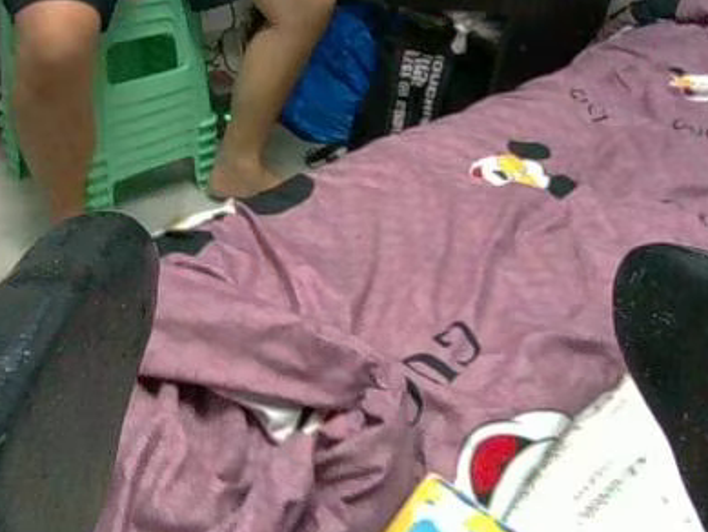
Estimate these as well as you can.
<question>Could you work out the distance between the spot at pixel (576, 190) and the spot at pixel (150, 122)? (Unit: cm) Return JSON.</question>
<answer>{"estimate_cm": 80.5}</answer>
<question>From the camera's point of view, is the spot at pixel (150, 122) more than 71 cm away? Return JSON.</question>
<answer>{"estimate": true}</answer>
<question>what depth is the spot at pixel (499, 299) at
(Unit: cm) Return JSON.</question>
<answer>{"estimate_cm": 65.2}</answer>
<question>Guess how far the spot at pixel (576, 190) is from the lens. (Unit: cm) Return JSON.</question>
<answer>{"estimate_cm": 81.7}</answer>
